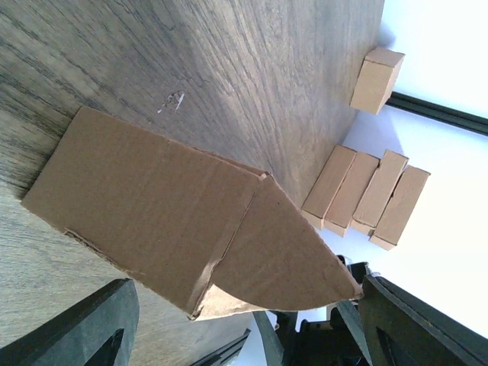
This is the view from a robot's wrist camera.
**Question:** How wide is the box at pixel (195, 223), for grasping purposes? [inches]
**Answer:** 2.1 inches

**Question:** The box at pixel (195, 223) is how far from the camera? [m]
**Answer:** 0.105 metres

